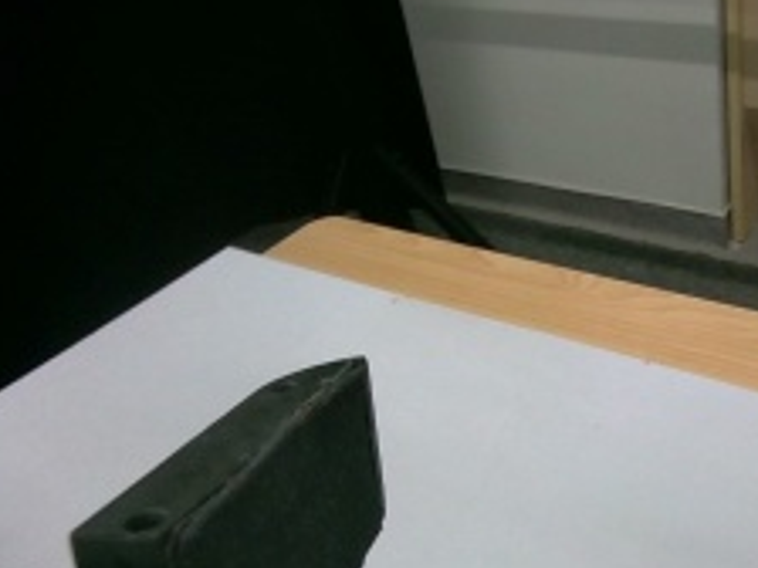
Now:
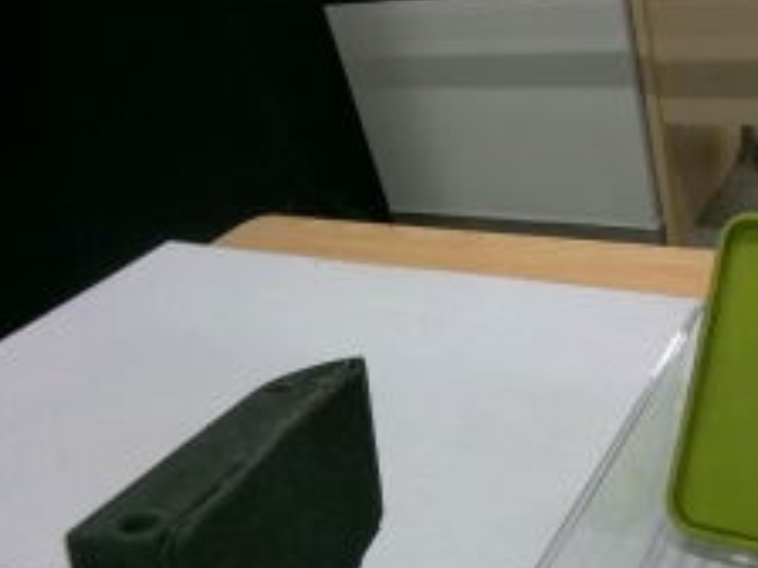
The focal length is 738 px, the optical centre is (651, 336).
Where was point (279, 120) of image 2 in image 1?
[337, 71]
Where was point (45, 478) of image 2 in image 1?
out of view
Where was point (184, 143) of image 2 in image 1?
[239, 92]
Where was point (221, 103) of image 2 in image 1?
[279, 50]
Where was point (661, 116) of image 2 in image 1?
[742, 98]
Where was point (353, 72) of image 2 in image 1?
[416, 21]
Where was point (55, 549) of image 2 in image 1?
out of view
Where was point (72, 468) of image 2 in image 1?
hidden
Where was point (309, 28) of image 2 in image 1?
out of view
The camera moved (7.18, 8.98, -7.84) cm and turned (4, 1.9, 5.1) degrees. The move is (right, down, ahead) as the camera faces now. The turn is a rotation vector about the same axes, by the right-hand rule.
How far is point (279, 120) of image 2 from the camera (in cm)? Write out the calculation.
In image 1: (337, 71)
Lens distortion: small
Corrected for the turn = (337, 71) rotated by (-4, -1.9, -5.1) degrees = (295, 154)
Disparity in y = 154 - 120 = 34 px
Pixels from centre = 154 - 336 = -182 px
Depth = (focal length × move down - pixels from centre × move ahead) / disparity = (738 × 8.98 - (-182) × (-7.84)) / 34 = (6627.24 - 1426.88) / 34 = 5200.36 / 34 = 153.0 cm
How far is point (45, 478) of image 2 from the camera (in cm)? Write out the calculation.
In image 1: out of view, so can't triangulate
Depth by eye ≈ 43.6 cm
